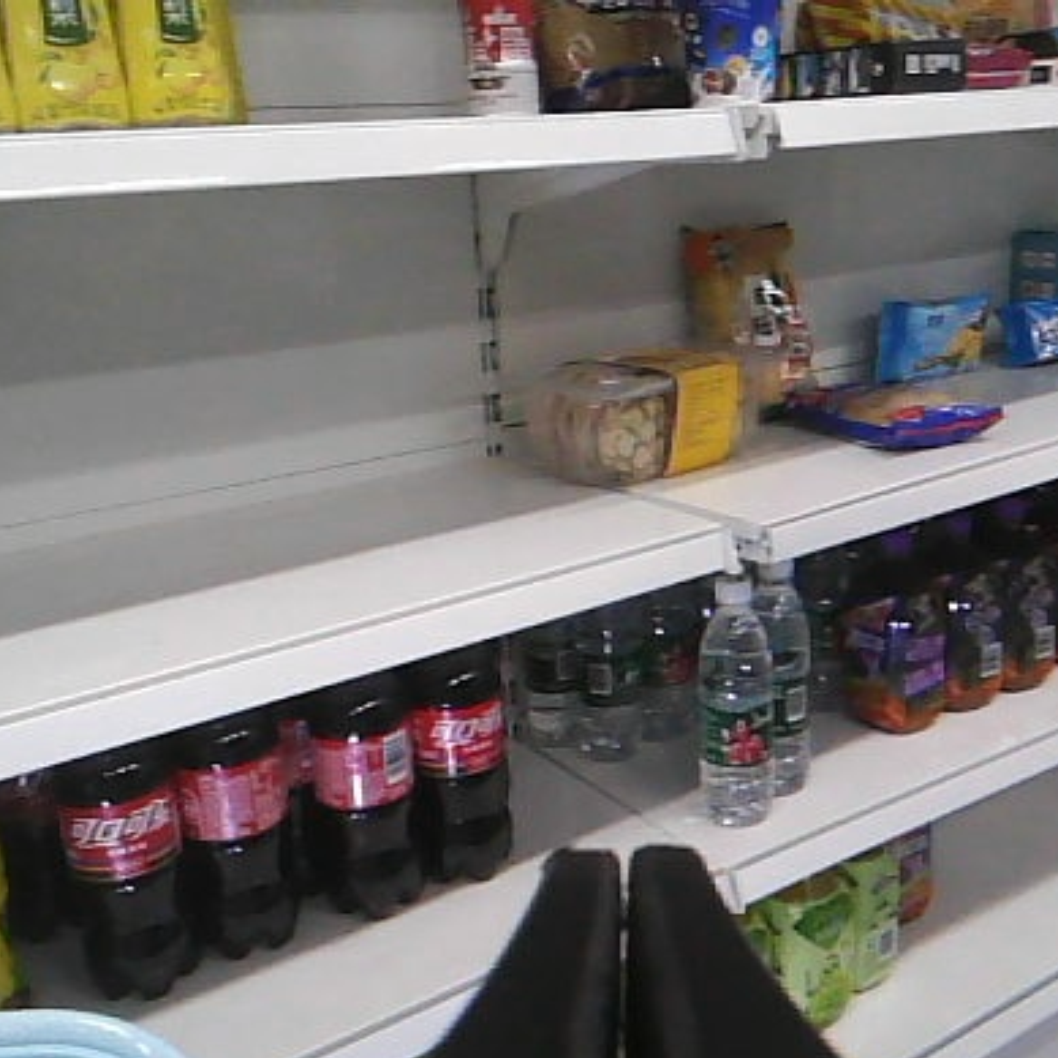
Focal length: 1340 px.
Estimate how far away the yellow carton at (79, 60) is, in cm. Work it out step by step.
Real size ≈ 5.8 cm
Endpoints: (12, 72), (119, 53)
Apparent size = √((119 − 12)² + (72 − 53)²) = 109 px
Depth = focal length × real size ÷ apparent size = 1340 × 5.8 ÷ 109 = 71.3 cm
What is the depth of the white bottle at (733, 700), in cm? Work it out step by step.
Real size ≈ 6.0 cm
Endpoints: (700, 700), (771, 700)
Apparent size = 771 − 700 = 71 px
Depth = focal length × real size ÷ apparent size = 1340 × 6.0 ÷ 71 = 113.2 cm
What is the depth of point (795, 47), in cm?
124.9
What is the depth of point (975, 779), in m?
1.259
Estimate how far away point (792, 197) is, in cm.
139.8
